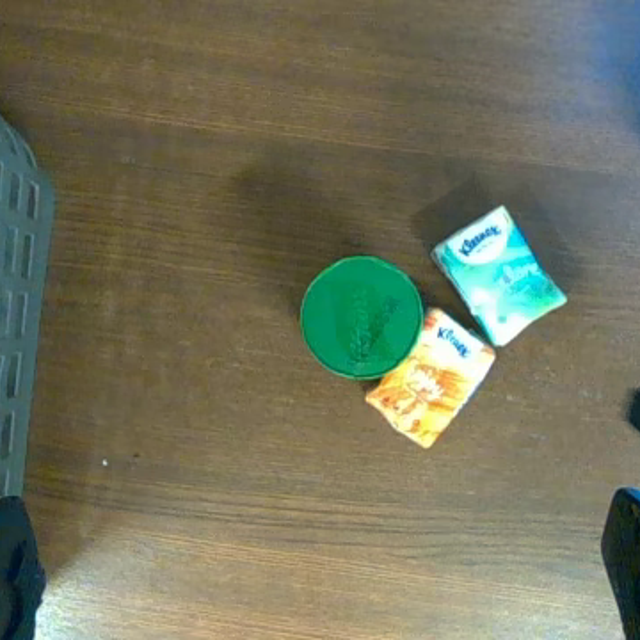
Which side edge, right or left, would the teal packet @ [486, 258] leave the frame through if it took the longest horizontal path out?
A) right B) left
B)
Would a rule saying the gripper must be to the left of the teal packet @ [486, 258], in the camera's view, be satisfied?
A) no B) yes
B)
